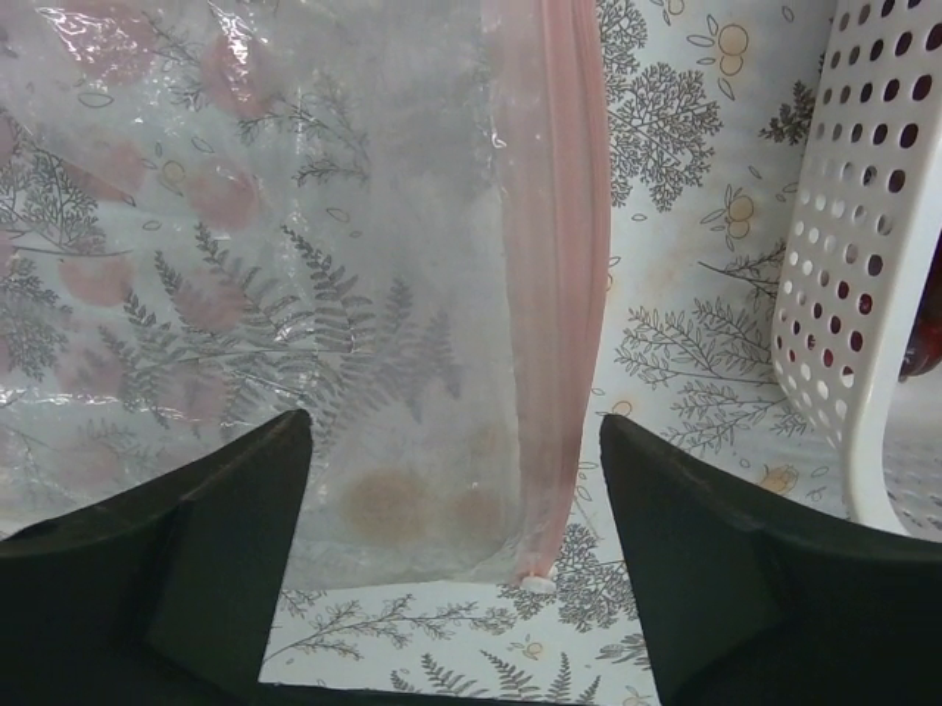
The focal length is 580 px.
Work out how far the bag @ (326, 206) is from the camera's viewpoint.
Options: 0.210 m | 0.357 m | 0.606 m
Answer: 0.210 m
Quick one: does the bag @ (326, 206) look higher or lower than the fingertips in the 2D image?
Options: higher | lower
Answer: higher
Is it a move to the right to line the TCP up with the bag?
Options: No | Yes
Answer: No
